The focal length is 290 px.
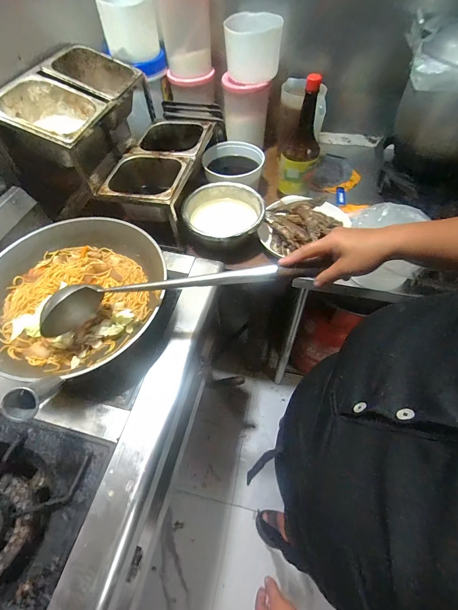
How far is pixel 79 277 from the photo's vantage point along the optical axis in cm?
57.7

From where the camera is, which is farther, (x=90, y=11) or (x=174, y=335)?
(x=90, y=11)

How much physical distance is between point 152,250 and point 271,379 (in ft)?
3.199

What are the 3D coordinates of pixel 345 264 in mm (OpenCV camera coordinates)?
(153, -53, 379)

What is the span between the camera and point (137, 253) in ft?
1.986

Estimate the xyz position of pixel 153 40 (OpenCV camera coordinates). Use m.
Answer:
(-0.219, -0.767, 0.838)

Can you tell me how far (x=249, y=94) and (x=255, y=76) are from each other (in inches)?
5.73

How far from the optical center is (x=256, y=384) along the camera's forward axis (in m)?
1.332

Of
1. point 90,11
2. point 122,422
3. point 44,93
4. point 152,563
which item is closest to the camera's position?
point 122,422

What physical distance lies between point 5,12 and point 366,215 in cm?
103.8

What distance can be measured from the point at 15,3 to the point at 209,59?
1.650 feet

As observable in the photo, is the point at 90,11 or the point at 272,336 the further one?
the point at 272,336

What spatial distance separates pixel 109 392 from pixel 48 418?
0.102 meters

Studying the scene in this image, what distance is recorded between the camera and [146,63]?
0.873 m

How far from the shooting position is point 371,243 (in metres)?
0.368

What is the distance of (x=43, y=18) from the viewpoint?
0.771 m

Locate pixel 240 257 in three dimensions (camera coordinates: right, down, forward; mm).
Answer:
(28, -114, 701)

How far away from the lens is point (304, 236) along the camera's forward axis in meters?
0.674

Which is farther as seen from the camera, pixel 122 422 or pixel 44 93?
pixel 44 93

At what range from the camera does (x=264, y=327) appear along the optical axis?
1.299 meters

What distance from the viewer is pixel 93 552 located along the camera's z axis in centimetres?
38.2

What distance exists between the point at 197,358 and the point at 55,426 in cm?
80.1

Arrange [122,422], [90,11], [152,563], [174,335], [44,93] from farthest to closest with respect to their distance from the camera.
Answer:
[152,563], [90,11], [44,93], [174,335], [122,422]
